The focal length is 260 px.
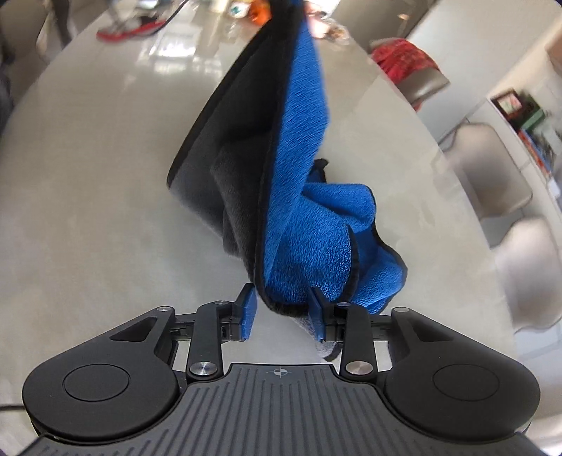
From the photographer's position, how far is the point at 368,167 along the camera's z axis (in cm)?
38.8

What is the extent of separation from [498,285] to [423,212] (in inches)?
11.12

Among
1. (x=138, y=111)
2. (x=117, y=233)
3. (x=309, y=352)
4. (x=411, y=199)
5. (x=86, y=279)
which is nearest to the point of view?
(x=86, y=279)

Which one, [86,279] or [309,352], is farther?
[309,352]

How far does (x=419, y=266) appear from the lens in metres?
0.332

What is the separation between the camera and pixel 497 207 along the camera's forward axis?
77.3cm

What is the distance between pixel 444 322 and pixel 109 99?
0.547 m

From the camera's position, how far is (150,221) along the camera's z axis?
0.709 feet

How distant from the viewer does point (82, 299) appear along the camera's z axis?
0.160 metres

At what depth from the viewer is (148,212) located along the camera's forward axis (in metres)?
0.218

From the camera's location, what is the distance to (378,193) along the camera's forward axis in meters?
0.367

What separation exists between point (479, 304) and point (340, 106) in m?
0.453

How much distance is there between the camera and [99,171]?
0.698 feet

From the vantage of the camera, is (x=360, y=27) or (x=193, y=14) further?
(x=360, y=27)

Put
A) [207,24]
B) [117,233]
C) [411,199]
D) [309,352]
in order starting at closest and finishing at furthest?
[117,233], [309,352], [411,199], [207,24]

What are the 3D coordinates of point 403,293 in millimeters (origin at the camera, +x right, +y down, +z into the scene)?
(151, 74, 298)

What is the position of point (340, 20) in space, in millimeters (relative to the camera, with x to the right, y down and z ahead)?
(668, -2420, 2214)

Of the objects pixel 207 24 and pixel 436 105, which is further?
pixel 436 105

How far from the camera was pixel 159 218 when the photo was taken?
0.726ft

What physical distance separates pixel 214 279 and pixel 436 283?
30.6cm

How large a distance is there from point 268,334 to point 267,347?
0.038 ft

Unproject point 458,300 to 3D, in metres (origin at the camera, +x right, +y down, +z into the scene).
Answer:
(0.280, 0.107, 0.340)

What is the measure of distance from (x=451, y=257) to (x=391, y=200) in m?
0.153
